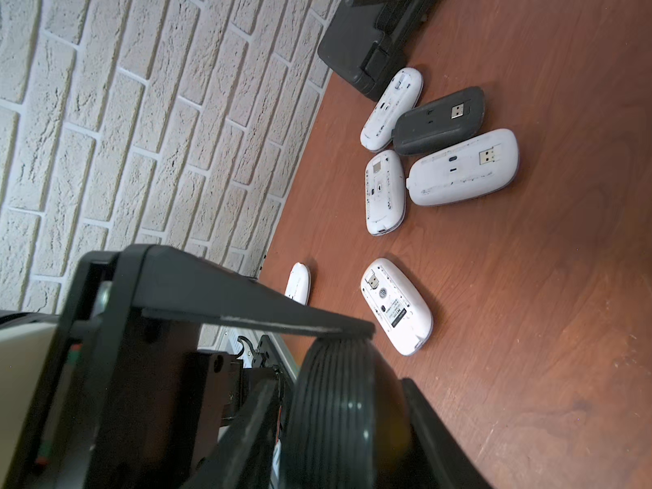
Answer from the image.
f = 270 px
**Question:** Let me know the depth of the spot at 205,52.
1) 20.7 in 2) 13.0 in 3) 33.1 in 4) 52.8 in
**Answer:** 1

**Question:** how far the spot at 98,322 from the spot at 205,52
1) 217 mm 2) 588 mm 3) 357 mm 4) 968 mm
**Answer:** 2

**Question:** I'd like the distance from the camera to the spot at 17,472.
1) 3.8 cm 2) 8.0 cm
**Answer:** 2

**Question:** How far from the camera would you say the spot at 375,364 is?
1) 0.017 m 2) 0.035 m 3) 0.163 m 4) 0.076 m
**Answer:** 4

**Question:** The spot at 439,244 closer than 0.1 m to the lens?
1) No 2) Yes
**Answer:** 1

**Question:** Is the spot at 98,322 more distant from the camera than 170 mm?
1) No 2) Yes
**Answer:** 1

